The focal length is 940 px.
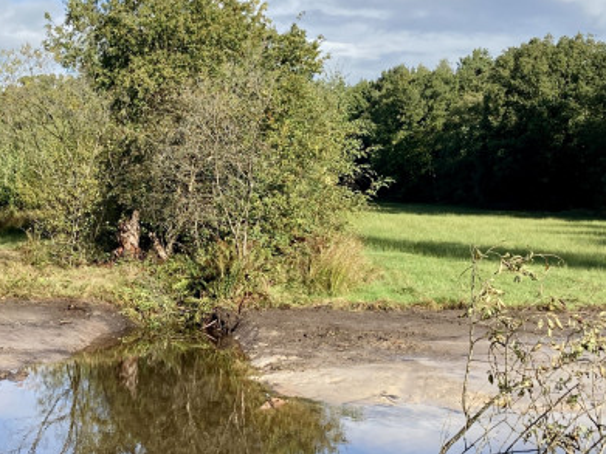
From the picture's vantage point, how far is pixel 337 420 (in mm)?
9655

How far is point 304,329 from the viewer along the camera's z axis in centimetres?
1450

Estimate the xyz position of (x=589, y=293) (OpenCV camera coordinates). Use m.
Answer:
(4.97, 1.17, 16.52)

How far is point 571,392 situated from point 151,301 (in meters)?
10.2

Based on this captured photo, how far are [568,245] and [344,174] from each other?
11748 mm

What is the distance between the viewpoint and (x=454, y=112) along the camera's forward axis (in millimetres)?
73976

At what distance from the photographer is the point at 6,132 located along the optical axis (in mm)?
27545

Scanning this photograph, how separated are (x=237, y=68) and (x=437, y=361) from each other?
8.45m

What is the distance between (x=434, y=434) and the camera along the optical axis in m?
9.09

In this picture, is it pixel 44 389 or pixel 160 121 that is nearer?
pixel 44 389

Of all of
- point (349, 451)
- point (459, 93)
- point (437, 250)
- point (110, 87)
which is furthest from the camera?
point (459, 93)

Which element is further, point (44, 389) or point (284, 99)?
point (284, 99)

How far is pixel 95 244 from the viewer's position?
2045 centimetres

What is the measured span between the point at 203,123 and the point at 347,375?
7.01 metres

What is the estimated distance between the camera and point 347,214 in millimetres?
19383

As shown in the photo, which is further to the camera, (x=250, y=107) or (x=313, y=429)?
(x=250, y=107)

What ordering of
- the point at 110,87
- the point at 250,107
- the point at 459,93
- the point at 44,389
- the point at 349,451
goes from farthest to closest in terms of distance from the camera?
1. the point at 459,93
2. the point at 110,87
3. the point at 250,107
4. the point at 44,389
5. the point at 349,451

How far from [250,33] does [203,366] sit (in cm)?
955

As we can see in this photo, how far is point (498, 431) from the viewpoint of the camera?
30.2 ft

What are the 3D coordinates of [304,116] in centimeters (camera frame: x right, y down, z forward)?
(2, -225, 1927)

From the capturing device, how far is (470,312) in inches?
273

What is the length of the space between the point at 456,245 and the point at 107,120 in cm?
1208

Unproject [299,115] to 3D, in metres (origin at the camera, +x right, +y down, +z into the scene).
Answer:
(-0.08, -2.28, 19.22)
